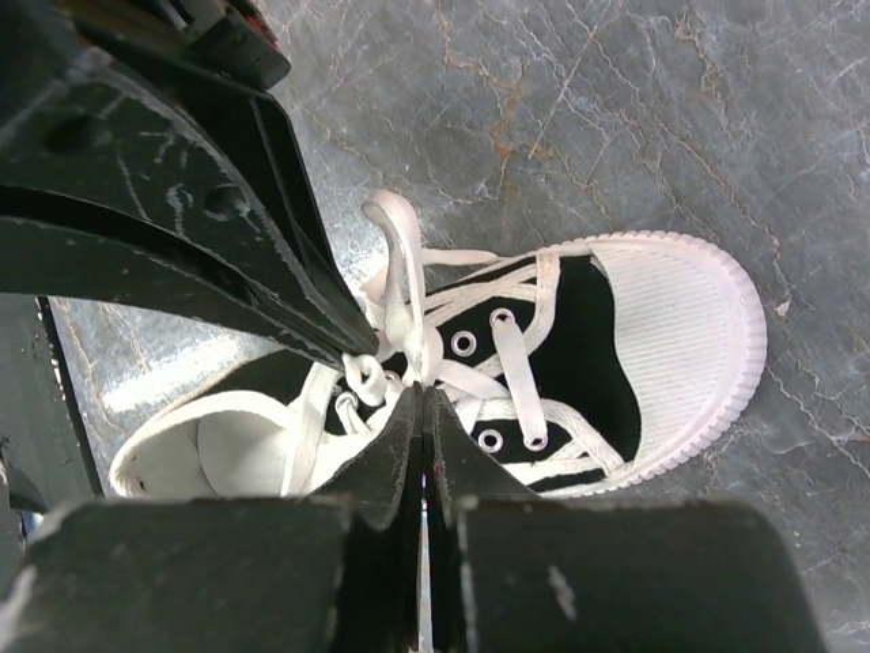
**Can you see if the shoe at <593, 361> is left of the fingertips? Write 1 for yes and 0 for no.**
0

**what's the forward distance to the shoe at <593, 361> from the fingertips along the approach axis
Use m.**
0.030

